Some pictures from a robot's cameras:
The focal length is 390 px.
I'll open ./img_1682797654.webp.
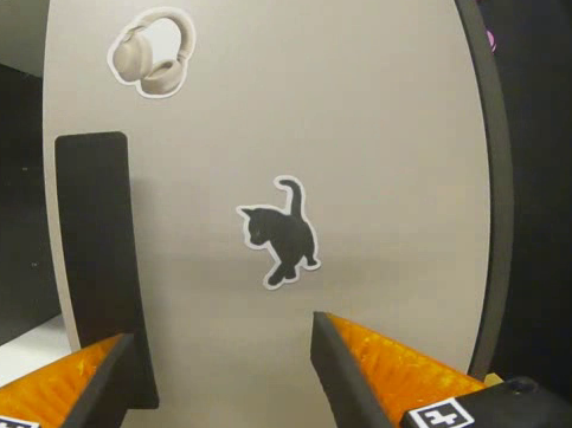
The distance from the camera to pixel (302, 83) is 0.21 metres.
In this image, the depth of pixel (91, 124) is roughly 0.20 metres.
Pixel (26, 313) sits 0.46 metres from the camera.
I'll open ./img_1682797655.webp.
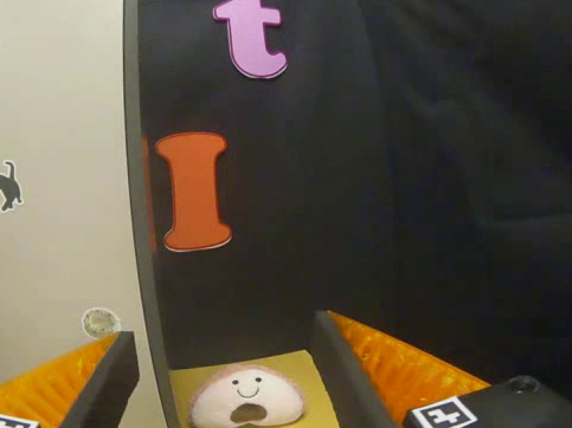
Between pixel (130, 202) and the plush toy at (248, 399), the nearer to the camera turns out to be pixel (130, 202).
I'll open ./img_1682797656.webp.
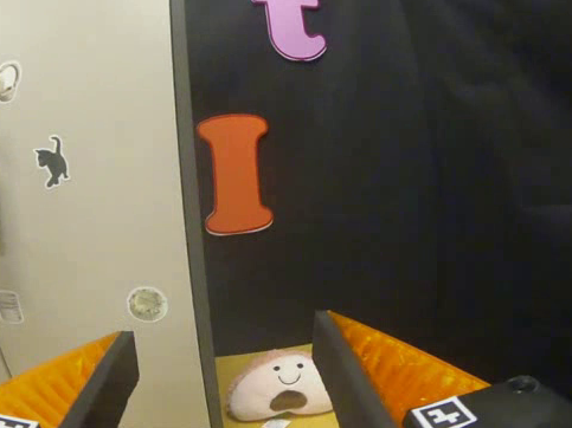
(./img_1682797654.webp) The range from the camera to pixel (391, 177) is 0.22 metres.
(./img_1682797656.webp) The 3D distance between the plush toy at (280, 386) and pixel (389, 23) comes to 1.10 metres.
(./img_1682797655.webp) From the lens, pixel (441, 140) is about 0.94 metres away.
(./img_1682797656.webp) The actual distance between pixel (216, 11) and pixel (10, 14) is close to 0.65 metres.
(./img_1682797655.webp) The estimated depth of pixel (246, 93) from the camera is 0.92 metres.
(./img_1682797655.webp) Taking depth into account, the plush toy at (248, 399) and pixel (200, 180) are 0.60 metres apart.
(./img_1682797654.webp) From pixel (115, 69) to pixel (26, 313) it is 0.47 metres.
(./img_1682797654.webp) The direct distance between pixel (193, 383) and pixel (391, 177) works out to 0.20 metres.
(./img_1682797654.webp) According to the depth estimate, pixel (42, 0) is 0.24 metres from the camera.
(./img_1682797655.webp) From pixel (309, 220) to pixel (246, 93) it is 0.41 metres.
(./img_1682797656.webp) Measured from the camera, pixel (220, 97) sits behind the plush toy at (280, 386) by 0.16 metres.
